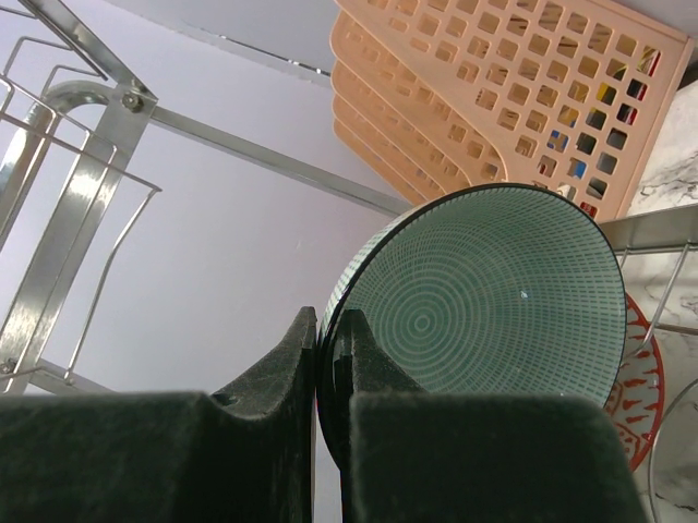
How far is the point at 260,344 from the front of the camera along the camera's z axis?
0.663 meters

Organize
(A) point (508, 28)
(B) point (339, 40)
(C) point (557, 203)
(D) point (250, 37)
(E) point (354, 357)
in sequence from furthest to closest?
(D) point (250, 37)
(B) point (339, 40)
(A) point (508, 28)
(C) point (557, 203)
(E) point (354, 357)

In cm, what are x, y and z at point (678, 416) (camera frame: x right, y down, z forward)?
(16.1, 7.5, 20.8)

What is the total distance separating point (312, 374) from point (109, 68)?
0.268 metres

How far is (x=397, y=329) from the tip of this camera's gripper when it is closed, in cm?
3.5

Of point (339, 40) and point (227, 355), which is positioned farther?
point (227, 355)

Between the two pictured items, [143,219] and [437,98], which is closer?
[437,98]

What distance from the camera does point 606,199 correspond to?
0.318 m

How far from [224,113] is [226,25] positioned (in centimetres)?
12.7

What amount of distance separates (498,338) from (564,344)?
25 mm

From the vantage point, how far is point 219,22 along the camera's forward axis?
632 mm

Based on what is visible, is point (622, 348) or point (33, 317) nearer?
point (622, 348)

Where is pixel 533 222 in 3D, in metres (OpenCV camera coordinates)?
(0.065, -0.015, 0.153)

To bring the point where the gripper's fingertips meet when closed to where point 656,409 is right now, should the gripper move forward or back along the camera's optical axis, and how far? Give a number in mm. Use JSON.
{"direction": "forward", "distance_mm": 30}

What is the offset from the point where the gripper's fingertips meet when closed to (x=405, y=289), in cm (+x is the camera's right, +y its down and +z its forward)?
(2.8, -0.8, 1.8)

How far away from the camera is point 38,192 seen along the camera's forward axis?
0.622 m

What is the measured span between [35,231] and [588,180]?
2.315ft

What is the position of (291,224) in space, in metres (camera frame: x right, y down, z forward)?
(-0.092, -0.060, 0.668)

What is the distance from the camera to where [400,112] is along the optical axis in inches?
15.69

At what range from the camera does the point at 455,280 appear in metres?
0.173

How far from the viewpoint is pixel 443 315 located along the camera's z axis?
0.177 m

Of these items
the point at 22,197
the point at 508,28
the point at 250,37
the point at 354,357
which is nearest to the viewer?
the point at 354,357

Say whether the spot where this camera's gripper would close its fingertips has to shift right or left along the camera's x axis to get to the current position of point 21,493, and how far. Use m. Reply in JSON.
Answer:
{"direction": "left", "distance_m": 0.017}

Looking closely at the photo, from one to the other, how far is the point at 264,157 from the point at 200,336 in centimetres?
45.0

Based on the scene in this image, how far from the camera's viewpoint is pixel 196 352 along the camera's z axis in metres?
0.660

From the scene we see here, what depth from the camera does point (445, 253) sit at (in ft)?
0.542

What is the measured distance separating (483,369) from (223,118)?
2.020 feet
